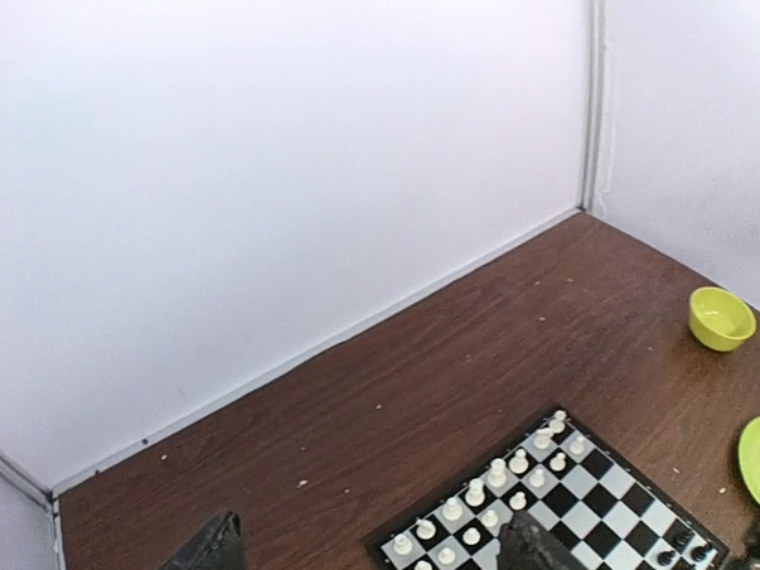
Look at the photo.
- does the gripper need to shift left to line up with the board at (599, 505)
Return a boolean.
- False
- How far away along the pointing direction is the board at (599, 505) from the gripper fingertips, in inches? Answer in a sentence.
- Projected onto the approach axis, the distance from the fingertips to the board at (599, 505) comes to 7.7 in.
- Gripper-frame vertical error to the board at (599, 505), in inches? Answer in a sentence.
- The TCP, moving up or down in the gripper frame to center on the board at (599, 505), needs to go 9.7 in down.
